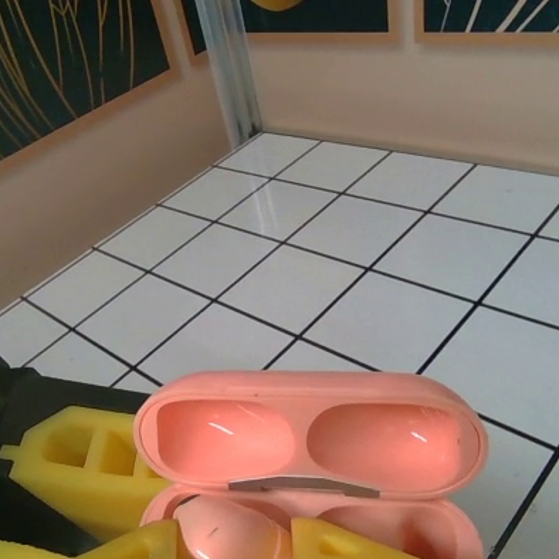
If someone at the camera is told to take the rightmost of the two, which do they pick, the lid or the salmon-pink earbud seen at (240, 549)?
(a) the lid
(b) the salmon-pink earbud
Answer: a
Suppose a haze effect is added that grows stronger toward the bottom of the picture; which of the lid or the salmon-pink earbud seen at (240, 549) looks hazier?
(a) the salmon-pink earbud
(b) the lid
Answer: a
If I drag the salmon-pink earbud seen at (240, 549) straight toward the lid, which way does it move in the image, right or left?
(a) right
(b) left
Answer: a
